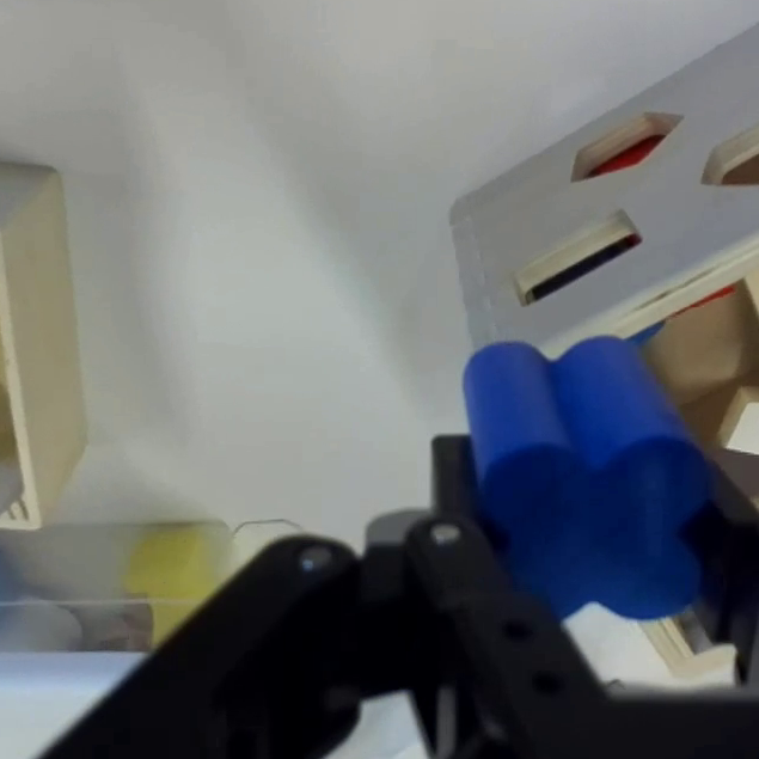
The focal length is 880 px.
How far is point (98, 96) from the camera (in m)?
0.334
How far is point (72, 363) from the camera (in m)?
0.378
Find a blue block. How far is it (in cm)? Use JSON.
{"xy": [586, 454], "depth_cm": 14.1}
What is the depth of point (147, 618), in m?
0.409
